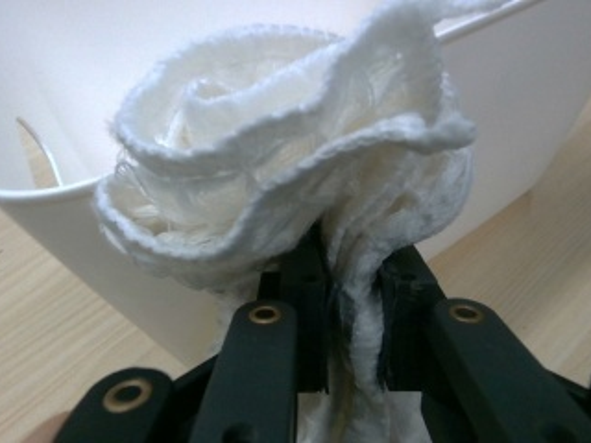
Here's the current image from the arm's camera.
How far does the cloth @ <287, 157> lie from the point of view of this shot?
8.5cm
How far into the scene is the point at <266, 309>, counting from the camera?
7.4cm
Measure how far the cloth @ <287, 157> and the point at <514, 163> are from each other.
16.8cm
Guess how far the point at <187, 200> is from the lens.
9.0cm
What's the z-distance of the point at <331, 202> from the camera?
8.7cm
